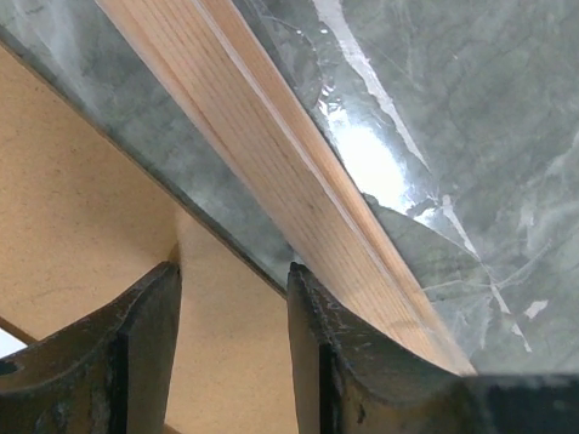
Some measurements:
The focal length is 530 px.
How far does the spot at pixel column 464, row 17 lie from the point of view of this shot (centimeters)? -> 12.7 centimeters.
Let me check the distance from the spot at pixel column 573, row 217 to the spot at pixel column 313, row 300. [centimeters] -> 10.0 centimeters.
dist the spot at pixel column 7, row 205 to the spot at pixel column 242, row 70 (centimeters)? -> 7.1 centimeters.
